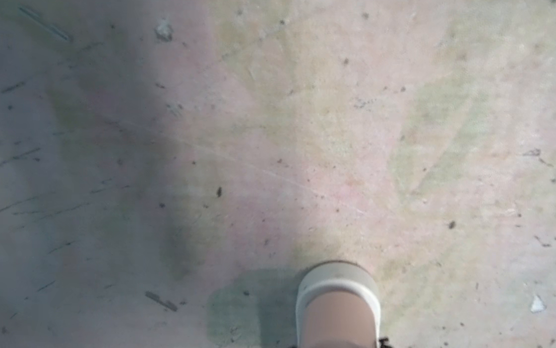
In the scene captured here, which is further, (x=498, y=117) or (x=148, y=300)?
(x=148, y=300)

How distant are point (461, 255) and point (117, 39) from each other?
11.2 centimetres

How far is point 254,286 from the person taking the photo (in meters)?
0.119

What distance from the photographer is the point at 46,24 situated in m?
0.091

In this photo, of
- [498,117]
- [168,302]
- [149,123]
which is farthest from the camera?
[168,302]

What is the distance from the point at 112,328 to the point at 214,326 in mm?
40

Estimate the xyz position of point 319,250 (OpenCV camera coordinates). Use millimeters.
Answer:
(14, 23, 107)

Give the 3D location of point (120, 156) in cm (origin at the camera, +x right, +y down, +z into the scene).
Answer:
(-4.3, -0.5, 10.5)

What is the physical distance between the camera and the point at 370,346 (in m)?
0.086

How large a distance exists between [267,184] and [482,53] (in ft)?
0.215

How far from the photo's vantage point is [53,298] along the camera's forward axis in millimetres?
138

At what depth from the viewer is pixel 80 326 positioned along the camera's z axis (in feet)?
0.467

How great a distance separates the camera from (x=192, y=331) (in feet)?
0.441

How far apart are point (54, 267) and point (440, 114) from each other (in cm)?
13.3

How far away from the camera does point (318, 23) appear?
0.078m

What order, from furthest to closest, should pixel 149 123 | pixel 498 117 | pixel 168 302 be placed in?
pixel 168 302 > pixel 149 123 > pixel 498 117

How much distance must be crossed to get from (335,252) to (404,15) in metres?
0.068

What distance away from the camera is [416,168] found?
3.48 inches

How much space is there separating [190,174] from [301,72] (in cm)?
4.4

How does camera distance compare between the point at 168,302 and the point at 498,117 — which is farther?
the point at 168,302

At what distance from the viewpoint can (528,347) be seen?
4.32 inches

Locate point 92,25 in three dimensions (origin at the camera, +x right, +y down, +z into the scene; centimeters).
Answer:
(-4.3, -3.3, 8.9)

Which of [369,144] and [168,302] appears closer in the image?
[369,144]
